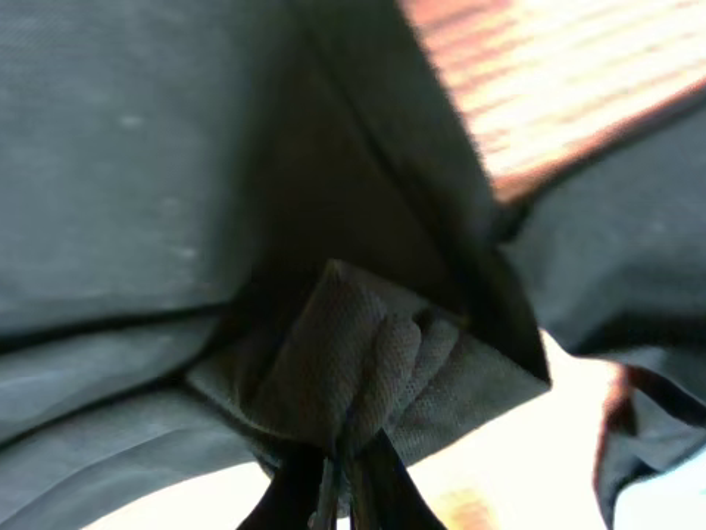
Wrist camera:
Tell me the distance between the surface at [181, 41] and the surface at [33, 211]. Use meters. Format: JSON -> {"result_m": 0.070}
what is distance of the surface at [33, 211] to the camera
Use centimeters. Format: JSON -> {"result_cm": 13.6}
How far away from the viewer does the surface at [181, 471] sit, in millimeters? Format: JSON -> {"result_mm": 200}
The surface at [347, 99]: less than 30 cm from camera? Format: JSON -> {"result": true}
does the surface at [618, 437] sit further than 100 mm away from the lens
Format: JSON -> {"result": true}
